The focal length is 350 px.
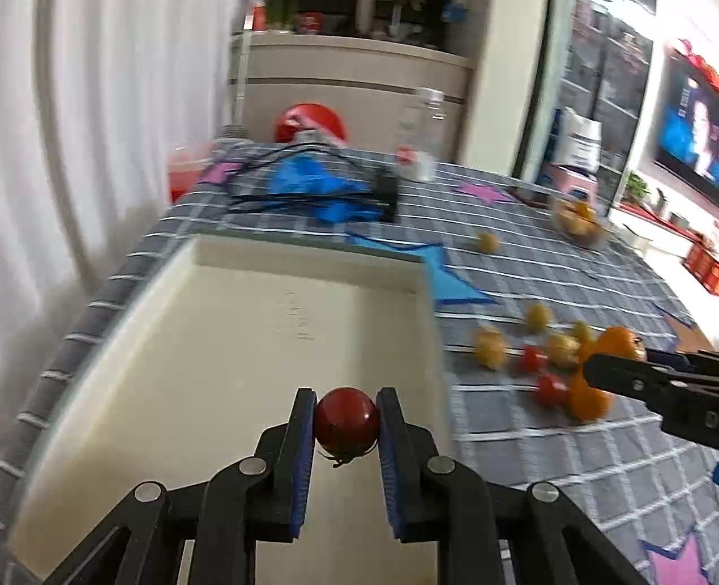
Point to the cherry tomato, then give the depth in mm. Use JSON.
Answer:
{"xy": [346, 426], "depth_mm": 104}

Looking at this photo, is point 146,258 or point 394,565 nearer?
point 394,565

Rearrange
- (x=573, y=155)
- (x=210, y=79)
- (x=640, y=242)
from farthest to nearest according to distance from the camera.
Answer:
(x=640, y=242) > (x=573, y=155) > (x=210, y=79)

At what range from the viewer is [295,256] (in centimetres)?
29.6

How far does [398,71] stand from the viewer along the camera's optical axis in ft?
4.505

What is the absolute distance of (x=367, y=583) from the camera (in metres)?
0.120

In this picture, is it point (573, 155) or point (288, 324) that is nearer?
point (288, 324)

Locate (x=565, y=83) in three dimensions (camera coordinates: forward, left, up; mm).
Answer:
(1519, -1225, 1248)

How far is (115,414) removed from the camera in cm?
16.7

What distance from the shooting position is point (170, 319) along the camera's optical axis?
0.786 ft

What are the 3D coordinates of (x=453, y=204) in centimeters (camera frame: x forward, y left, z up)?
(50.8, -14.4, 13.5)

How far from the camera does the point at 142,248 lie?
30.4 centimetres

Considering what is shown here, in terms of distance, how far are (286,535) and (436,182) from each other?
596 mm

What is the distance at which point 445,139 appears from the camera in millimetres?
1585

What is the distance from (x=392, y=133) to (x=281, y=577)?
5.619 feet

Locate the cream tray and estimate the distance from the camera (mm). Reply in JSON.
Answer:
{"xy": [217, 334], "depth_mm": 235}

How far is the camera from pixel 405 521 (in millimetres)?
61

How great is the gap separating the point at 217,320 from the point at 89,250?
57.6cm

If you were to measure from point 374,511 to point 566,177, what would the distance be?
1907 mm
